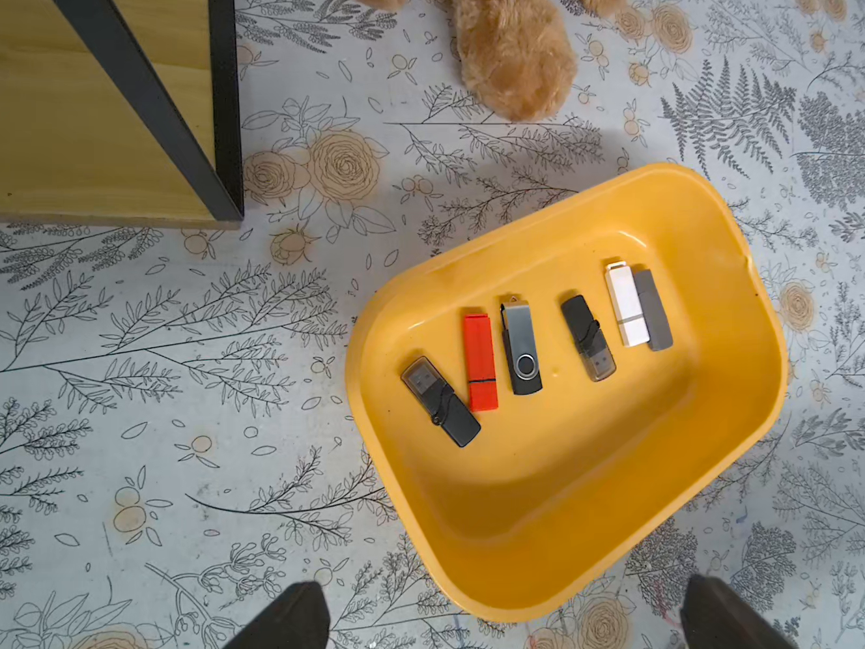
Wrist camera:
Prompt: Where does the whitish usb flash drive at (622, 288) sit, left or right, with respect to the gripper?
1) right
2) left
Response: 1) right

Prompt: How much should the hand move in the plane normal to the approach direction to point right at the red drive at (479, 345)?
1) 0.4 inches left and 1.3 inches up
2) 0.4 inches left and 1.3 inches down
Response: 2) 0.4 inches left and 1.3 inches down

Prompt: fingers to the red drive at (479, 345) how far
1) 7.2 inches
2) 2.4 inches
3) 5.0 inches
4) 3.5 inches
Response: 1) 7.2 inches

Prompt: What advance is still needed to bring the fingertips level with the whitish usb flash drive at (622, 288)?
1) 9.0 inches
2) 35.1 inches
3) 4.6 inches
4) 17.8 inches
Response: 1) 9.0 inches

